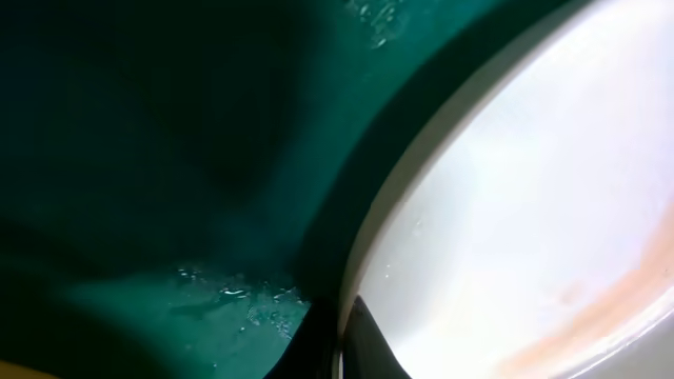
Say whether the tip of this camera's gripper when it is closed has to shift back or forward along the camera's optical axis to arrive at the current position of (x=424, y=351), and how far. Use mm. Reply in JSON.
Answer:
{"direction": "forward", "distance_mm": 26}

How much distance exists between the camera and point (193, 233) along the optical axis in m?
0.078

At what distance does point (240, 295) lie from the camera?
0.090 metres

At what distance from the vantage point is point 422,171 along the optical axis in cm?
8.4

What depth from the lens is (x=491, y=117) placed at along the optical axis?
0.267 ft

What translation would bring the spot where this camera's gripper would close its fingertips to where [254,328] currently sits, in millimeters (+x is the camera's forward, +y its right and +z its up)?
(2, -23, -6)

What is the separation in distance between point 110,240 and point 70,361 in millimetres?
40

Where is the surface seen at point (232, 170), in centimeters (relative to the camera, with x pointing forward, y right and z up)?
(7.3, -2.3, 0.4)

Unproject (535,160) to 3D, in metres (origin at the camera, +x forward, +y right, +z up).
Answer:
(0.092, 0.053, 0.008)

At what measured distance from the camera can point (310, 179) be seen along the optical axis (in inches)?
3.09

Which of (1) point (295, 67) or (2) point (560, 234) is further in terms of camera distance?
(2) point (560, 234)

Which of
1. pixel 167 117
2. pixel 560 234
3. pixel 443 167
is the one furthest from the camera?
pixel 560 234

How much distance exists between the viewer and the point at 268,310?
0.095 m

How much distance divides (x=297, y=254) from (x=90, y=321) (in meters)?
0.052

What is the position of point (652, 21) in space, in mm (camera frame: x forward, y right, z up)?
(81, 75, 41)

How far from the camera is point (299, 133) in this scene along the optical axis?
7.3cm

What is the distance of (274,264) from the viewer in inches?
3.48

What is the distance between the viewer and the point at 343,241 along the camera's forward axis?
89 millimetres

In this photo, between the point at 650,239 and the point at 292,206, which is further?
the point at 650,239

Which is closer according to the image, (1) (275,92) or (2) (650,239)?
(1) (275,92)

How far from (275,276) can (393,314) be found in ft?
0.135

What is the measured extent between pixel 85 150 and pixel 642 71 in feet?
0.424

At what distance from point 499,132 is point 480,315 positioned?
0.228 feet

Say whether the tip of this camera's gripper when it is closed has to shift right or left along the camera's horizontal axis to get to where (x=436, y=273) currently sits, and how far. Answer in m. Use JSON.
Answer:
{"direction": "right", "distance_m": 0.030}

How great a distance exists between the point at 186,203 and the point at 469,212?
72 mm

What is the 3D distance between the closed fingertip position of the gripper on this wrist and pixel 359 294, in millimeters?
8

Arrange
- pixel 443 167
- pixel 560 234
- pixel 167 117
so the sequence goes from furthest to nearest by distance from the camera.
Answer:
pixel 560 234 → pixel 443 167 → pixel 167 117
